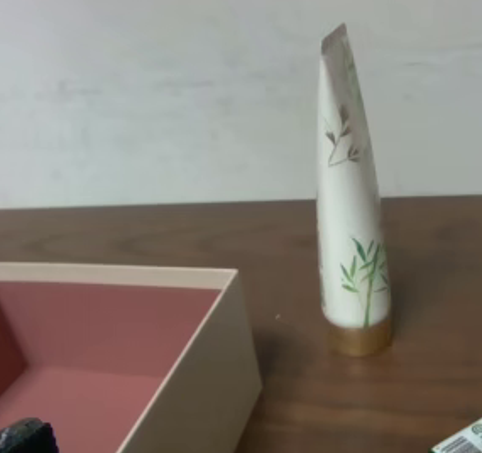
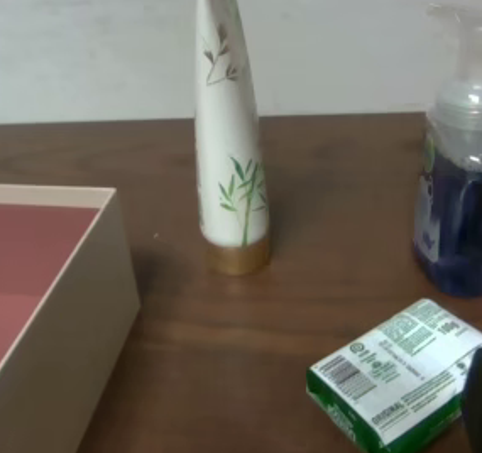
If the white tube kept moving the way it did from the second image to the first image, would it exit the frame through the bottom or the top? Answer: the bottom
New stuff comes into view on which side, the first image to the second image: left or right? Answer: right
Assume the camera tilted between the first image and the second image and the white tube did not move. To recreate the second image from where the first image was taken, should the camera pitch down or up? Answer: down
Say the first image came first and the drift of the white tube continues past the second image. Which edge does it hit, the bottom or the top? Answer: the top
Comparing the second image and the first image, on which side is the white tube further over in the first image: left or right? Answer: right
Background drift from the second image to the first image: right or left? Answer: right
